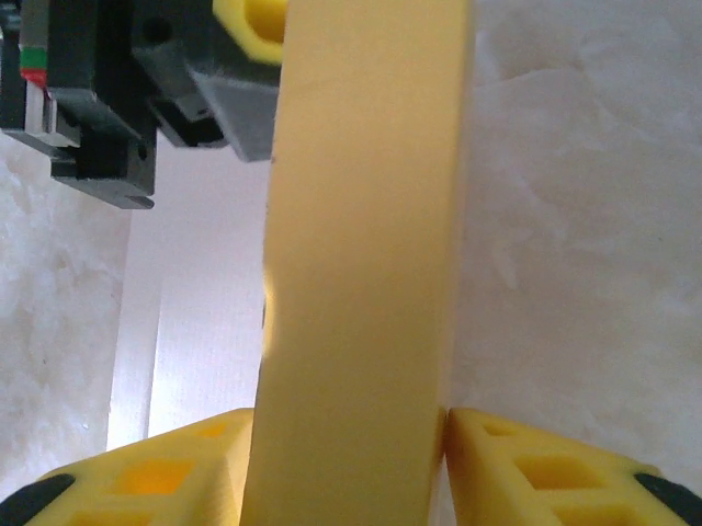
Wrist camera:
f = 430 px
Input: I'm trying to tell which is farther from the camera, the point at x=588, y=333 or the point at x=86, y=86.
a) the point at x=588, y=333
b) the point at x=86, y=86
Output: a)
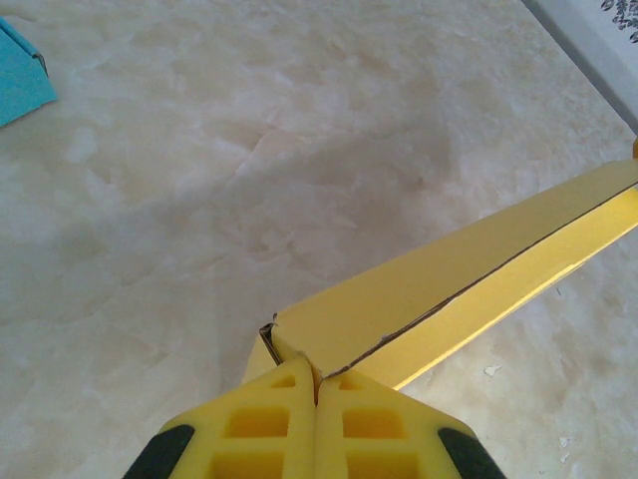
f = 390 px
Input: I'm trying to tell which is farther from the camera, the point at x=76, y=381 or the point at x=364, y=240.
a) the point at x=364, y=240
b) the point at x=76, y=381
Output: a)
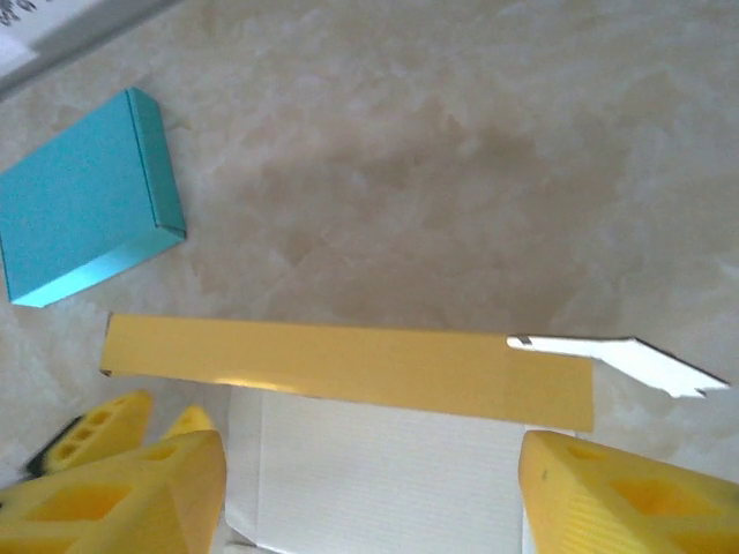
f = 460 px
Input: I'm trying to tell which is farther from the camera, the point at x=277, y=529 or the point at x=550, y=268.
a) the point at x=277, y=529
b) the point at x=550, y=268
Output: a)
